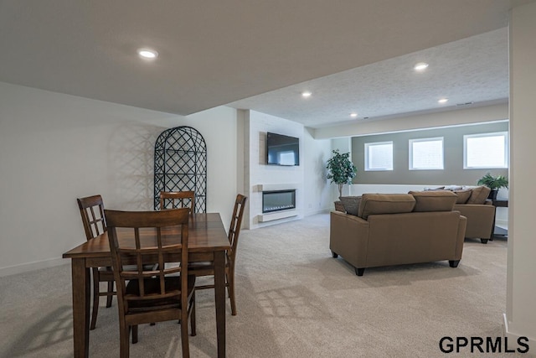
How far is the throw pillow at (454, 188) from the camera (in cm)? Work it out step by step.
Edges: (444, 188), (463, 188)
Real size ≈ 37.9 cm
Apparent size = 463 - 444 = 19 px
Focal length ≈ 260 px
Depth = focal length * real size / apparent size = 260 * 37.9 / 19 = 518.6 cm
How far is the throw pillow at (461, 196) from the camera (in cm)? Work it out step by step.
Edges: (453, 192), (471, 192)
Real size ≈ 30.8 cm
Apparent size = 471 - 453 = 18 px
Depth = focal length * real size / apparent size = 260 * 30.8 / 18 = 444.9 cm
